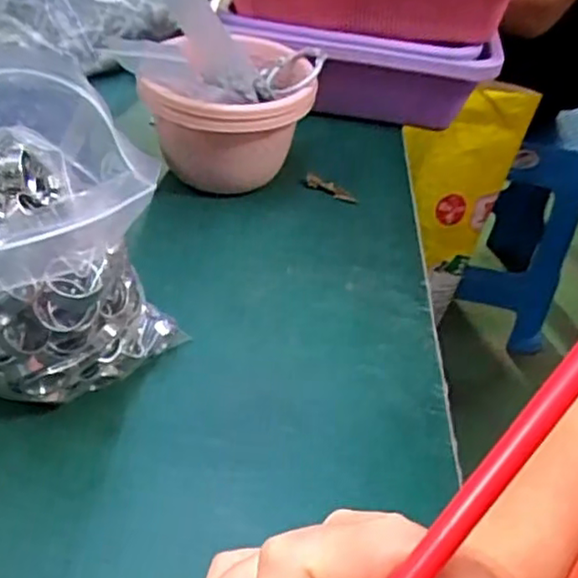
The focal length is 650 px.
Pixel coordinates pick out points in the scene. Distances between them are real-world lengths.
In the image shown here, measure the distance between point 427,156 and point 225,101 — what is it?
0.53 metres

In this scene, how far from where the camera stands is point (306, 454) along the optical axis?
39.7 centimetres

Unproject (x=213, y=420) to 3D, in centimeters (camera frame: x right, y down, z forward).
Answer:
(-4.8, 8.3, 40.4)

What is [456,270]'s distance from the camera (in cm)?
109.8

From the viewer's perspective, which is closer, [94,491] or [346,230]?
[94,491]

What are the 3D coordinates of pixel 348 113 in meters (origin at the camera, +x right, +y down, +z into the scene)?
(0.059, -0.177, 0.679)

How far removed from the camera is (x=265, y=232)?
545mm

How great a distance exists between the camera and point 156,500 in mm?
358

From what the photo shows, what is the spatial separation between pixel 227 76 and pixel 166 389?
263 mm

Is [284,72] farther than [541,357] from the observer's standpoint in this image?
No

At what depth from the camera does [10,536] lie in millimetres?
329

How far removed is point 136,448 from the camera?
15.06 inches

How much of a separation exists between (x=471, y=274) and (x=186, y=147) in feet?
2.79

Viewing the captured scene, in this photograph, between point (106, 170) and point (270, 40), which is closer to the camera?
point (106, 170)

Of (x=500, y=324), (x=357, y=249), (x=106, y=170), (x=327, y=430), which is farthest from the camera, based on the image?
(x=500, y=324)

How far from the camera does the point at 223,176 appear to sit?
0.58 metres

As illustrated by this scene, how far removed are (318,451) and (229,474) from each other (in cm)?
5.7

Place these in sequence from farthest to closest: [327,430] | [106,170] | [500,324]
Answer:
1. [500,324]
2. [327,430]
3. [106,170]

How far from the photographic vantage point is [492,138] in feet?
3.17

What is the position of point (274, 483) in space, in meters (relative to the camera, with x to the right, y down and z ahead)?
(-0.009, 0.114, 0.379)

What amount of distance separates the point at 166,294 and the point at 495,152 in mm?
673

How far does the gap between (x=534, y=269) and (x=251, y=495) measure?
3.583 ft

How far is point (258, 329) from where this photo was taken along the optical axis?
467 millimetres
